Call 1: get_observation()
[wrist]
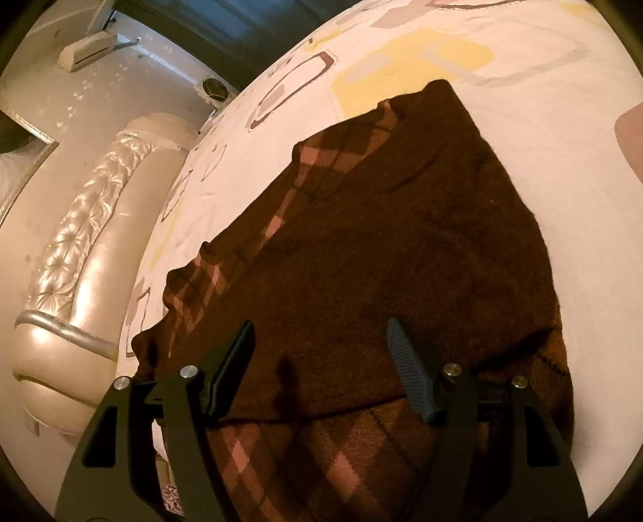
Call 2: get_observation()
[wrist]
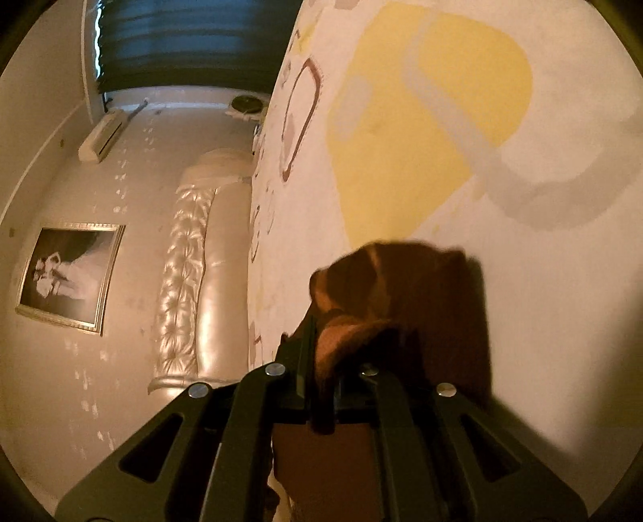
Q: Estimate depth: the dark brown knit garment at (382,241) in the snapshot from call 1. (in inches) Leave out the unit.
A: 5.0
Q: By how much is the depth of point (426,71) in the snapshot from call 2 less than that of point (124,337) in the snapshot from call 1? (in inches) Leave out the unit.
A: 21.7
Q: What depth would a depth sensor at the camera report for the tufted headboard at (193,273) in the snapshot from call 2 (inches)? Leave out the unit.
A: 48.5
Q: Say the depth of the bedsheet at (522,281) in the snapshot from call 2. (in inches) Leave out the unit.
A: 2.3
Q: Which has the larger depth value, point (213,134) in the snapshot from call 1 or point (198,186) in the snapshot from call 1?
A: point (213,134) in the snapshot from call 1
